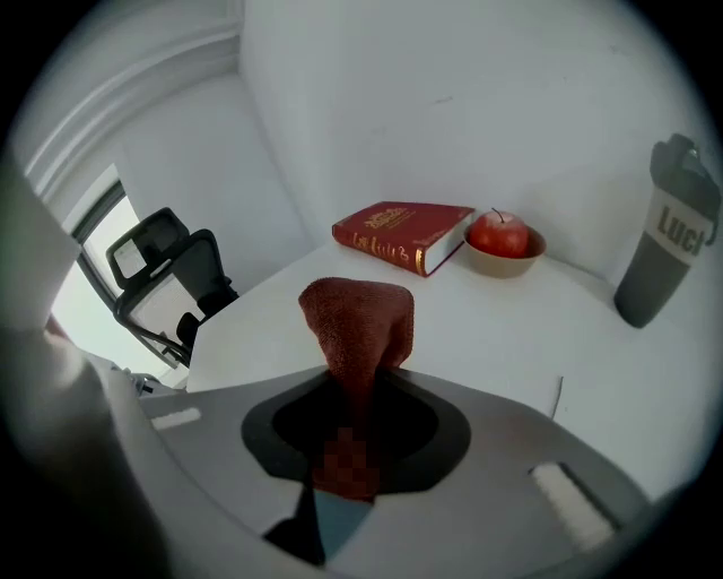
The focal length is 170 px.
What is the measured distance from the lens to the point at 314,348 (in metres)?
0.208

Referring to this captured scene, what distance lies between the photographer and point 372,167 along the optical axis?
41.1cm

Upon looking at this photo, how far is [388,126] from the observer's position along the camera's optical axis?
0.958 feet

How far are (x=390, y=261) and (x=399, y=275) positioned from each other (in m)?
0.033

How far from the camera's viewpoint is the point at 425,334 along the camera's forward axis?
0.595ft

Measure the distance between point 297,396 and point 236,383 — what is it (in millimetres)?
216

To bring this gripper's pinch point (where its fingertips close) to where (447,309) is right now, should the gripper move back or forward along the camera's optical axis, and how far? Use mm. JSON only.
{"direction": "forward", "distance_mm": 89}

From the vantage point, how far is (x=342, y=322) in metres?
0.094

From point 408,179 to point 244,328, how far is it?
467 millimetres

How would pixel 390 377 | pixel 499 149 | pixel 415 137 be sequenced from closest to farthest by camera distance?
pixel 390 377
pixel 499 149
pixel 415 137

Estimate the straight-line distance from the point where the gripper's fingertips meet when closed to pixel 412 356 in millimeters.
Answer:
87

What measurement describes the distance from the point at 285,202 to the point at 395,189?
1070mm

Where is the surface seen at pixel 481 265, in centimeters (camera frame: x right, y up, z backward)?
(16.2, 2.6, -20.3)

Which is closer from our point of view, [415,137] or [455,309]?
[455,309]

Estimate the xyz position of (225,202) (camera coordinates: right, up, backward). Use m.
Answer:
(-0.951, 0.568, -0.933)

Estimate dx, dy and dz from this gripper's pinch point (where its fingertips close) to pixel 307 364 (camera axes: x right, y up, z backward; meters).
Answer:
(-0.059, -0.044, -0.085)

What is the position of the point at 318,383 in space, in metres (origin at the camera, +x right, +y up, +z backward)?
(-0.022, -0.049, -0.076)

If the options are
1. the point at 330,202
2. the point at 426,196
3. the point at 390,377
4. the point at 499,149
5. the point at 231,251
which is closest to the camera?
the point at 390,377

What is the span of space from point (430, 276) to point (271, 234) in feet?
4.243

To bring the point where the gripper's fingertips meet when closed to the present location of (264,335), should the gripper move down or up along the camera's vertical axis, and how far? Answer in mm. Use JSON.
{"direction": "down", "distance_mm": 30}

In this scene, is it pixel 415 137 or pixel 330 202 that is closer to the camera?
pixel 415 137

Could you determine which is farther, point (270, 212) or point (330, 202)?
point (270, 212)

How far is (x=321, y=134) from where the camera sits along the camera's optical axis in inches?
18.17

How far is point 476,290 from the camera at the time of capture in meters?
0.203

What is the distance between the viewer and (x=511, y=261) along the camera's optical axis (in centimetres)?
15.8

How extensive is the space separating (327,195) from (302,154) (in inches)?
9.08

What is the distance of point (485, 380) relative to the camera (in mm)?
123
